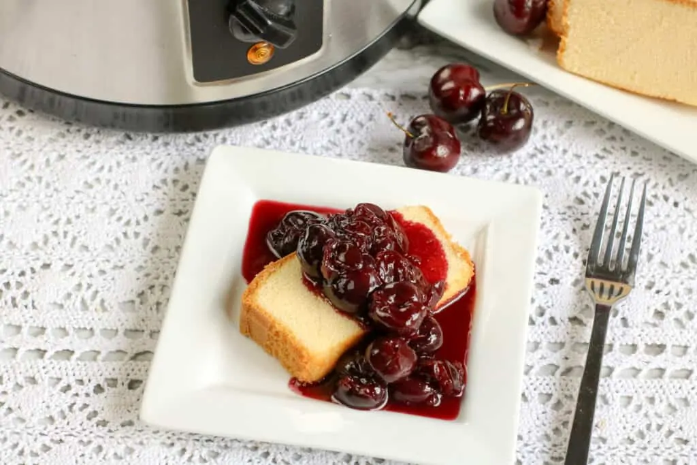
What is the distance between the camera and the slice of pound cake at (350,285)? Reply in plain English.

Around 20.0 inches.

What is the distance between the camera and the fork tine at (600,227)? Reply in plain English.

Around 22.5 inches.

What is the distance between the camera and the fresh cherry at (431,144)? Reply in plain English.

Around 23.0 inches.

